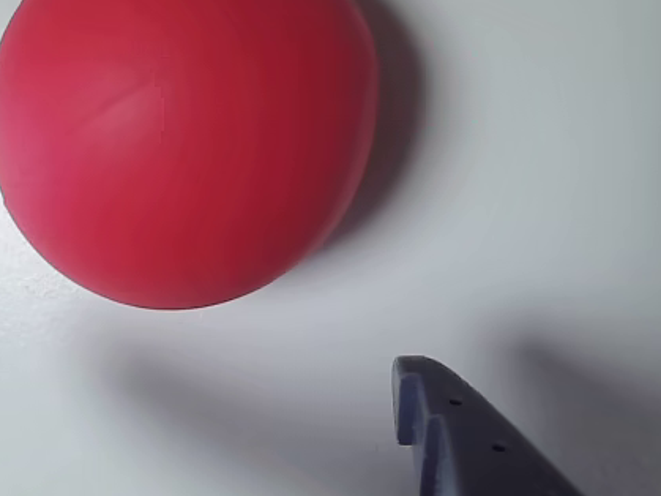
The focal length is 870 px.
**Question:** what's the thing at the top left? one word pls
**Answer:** ball

**Question:** Checking: how far is point x=575, y=244 from my camera right now? Tell me briefly.
**Answer:** Close to 0.155 m.

**Question:** Quick one: depth of point x=145, y=250? Answer in a sentence.
**Answer:** I'd estimate 0.111 m.

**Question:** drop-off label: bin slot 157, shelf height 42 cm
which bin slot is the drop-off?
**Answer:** slot 157

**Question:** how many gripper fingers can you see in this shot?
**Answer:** just one

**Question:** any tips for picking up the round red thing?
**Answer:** grip gently around its middle

**Question:** Compute the norm of the vector from point x=145, y=250 to the ball seen at x=180, y=111. Answer in a sentence.
**Answer:** They're about 0.020 m apart.

**Question:** Which is the closer of the two, point x=608, y=308 or the ball seen at x=180, y=111? Answer in a sentence.
**Answer:** The ball seen at x=180, y=111 is nearer the lens.

